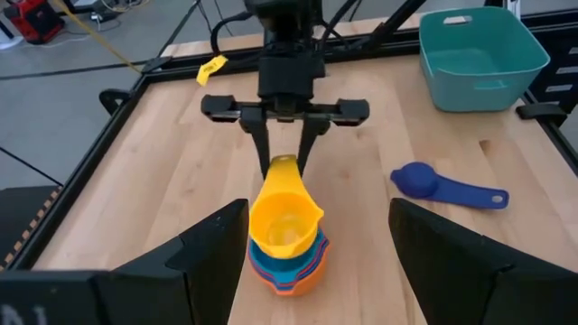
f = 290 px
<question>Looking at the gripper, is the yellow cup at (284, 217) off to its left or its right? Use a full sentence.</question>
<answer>To bring the tool in line with the yellow cup at (284, 217), nudge it left.</answer>
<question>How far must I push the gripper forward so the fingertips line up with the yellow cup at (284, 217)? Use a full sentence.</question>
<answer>The gripper's remaining advance to be level with the yellow cup at (284, 217) is 0.155 meters.</answer>
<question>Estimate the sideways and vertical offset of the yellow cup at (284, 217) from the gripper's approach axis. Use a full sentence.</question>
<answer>Aligning the claw with the yellow cup at (284, 217) in the tool frame takes 0.017 meters left and 0.090 meters down.</answer>
